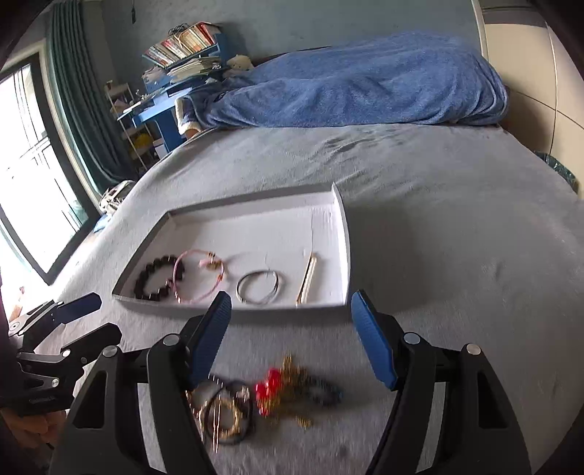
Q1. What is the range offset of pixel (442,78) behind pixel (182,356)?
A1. It's 0.402 m deeper.

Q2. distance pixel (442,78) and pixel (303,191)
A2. 0.700 m

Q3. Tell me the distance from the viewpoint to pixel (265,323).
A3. I'd estimate 0.202 m.

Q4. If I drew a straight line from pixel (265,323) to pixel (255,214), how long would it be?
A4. About 0.182 m.

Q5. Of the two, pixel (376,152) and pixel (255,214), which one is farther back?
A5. Pixel (376,152) sits farther back.

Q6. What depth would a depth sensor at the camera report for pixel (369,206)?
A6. That's 0.305 m.

